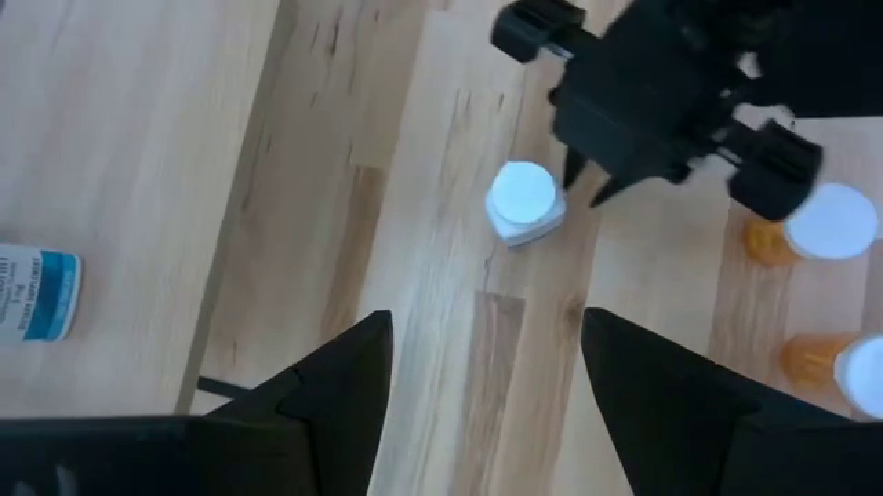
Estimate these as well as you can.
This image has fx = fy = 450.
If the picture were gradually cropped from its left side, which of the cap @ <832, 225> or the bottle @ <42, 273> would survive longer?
the cap
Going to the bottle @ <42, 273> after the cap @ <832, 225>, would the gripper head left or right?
left
